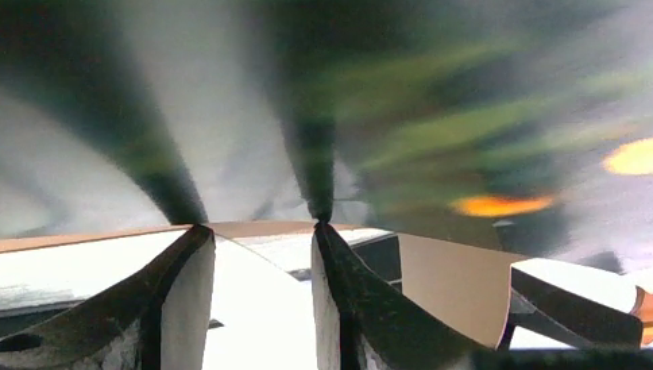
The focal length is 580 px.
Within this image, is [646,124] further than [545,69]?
Yes

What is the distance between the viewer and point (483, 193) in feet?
0.442

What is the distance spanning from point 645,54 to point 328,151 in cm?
4.7

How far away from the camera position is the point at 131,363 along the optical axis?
0.073 m

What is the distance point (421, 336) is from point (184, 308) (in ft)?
0.162

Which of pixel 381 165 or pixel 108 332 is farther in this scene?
pixel 381 165

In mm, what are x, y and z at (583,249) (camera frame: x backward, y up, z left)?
(-224, -24, -95)

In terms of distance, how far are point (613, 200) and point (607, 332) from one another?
14.6cm

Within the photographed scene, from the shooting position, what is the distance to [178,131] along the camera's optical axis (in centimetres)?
8.0

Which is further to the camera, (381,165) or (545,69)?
(381,165)

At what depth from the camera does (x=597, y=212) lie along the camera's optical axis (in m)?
0.170

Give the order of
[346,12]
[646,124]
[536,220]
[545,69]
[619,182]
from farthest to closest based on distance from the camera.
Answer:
[536,220] > [619,182] > [646,124] > [545,69] > [346,12]

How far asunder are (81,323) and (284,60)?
48 mm

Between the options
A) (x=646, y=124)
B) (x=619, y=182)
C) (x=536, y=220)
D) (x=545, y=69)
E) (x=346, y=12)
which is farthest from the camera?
(x=536, y=220)

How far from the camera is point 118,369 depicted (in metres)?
0.067

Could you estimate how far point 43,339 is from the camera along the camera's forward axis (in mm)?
73

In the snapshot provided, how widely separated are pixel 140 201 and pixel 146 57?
0.187 ft

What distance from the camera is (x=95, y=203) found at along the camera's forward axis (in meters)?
0.105

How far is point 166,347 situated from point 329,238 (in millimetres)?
46

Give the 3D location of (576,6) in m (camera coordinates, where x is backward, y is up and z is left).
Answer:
(-0.065, 0.020, -0.027)

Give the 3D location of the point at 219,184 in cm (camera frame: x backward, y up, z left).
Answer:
(-10.8, 0.0, 2.0)

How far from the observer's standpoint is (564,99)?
8.9cm

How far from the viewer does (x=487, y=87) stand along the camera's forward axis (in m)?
0.082
